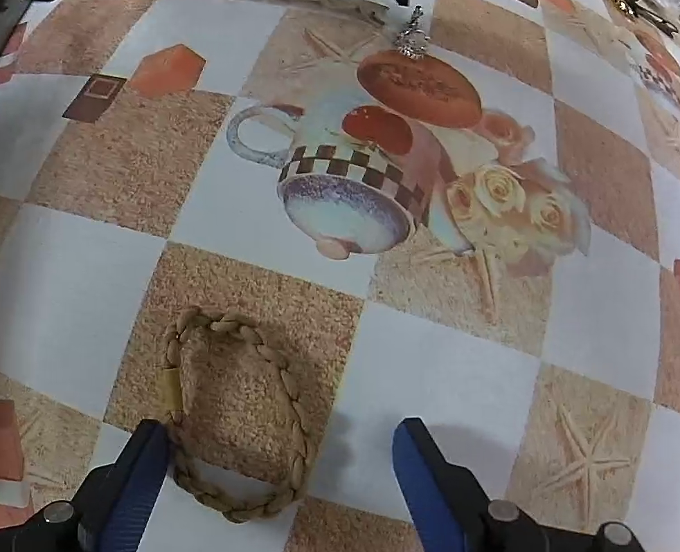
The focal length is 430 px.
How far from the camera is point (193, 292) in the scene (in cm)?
12.7

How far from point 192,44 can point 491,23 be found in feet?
0.501

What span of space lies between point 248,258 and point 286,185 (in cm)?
2.9

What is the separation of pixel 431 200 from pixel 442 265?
24 mm

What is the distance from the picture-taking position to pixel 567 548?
6.3cm

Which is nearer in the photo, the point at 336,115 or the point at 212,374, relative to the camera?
the point at 212,374

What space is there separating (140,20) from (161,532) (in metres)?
0.217

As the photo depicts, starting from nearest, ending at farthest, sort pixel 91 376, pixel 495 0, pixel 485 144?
pixel 91 376 < pixel 485 144 < pixel 495 0

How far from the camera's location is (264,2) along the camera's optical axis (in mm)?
173

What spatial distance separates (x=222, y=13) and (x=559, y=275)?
0.183 m

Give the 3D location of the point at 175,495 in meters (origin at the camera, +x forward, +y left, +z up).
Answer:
(0.108, 0.048, -0.065)

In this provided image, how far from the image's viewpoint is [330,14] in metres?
0.174

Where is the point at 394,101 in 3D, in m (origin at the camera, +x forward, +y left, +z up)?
(0.161, -0.023, 0.070)

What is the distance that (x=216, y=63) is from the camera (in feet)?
0.515

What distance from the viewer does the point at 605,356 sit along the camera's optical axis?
0.142 metres

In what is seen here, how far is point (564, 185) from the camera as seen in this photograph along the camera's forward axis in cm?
16.2

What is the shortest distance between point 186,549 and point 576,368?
0.147 m

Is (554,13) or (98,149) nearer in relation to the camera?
(98,149)

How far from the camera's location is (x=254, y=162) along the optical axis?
0.144m

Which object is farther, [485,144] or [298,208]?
[485,144]

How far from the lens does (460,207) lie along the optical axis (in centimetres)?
14.9

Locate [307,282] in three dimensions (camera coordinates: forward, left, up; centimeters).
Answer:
(13.3, 1.0, -0.2)

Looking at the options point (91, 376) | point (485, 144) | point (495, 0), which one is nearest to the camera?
point (91, 376)
